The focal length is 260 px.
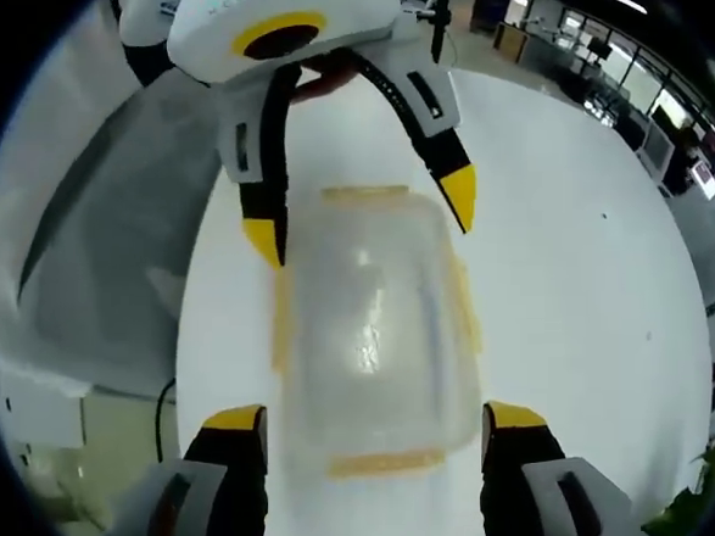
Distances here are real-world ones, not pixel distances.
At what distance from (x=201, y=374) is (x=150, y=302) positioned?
104 mm

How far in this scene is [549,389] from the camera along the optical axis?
0.18 metres

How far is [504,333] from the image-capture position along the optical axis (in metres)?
0.20

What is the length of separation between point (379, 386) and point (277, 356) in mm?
88

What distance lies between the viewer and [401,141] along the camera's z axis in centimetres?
31.7

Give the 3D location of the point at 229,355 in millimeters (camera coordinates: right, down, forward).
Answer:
(-114, 75, 199)

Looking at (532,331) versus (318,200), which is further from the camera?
(318,200)

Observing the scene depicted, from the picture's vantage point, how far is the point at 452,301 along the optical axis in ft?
0.71

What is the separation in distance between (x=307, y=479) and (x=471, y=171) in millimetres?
244

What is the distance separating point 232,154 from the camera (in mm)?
118

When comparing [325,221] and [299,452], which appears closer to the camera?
[299,452]

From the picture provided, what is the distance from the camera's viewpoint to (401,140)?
318 millimetres

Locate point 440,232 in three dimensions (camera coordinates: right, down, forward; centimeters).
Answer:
(8.3, -3.7, 25.1)

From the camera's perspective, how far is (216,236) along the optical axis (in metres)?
0.25

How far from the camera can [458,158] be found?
0.376ft

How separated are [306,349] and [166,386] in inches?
5.96

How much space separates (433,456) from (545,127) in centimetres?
61.5

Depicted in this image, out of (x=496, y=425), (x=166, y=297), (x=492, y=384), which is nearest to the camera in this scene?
(x=496, y=425)

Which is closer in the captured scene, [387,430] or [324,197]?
[387,430]

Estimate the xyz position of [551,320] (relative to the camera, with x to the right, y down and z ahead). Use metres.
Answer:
(0.198, 0.051, 0.206)

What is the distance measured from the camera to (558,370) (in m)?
0.18

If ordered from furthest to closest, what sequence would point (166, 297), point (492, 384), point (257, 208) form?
point (166, 297), point (492, 384), point (257, 208)

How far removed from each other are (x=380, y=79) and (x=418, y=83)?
18 millimetres
